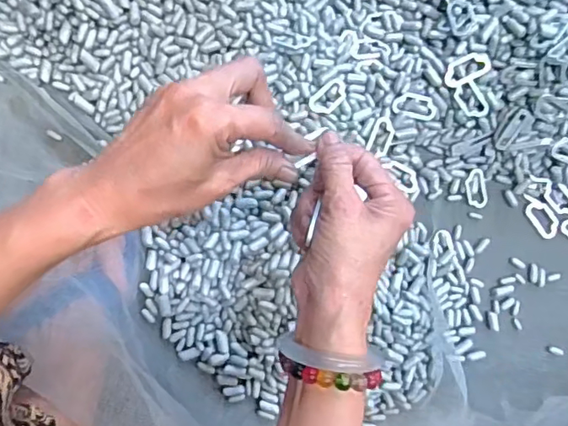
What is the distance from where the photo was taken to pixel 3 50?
450 millimetres

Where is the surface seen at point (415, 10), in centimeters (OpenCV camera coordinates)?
(11.8, -18.3, 48.3)

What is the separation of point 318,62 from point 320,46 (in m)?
0.014

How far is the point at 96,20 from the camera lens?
45.2cm

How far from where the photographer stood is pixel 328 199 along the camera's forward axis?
31.7 centimetres

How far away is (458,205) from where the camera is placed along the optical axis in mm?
506

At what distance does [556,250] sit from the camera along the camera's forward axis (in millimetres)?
515

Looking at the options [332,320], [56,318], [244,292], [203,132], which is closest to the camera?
[203,132]

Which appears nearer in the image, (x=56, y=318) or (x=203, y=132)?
(x=203, y=132)

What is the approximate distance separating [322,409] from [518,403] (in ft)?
0.980

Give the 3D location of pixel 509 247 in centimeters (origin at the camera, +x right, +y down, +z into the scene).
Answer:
(21.5, 3.3, 51.1)

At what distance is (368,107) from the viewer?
471mm

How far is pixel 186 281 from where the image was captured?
46.5 centimetres

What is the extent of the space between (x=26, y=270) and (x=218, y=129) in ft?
0.405

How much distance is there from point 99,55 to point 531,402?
51.1 cm

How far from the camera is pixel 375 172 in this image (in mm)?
337

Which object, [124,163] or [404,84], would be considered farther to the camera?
[404,84]

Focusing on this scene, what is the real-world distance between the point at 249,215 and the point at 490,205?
23.1 cm

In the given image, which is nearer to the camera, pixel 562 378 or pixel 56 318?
pixel 56 318

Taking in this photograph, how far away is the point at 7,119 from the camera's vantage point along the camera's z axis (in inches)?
18.46

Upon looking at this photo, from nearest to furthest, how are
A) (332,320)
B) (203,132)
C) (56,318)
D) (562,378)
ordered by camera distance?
(203,132) < (332,320) < (56,318) < (562,378)

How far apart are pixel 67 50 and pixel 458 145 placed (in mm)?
357

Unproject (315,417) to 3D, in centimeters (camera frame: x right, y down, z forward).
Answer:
(1.8, 11.7, 30.6)
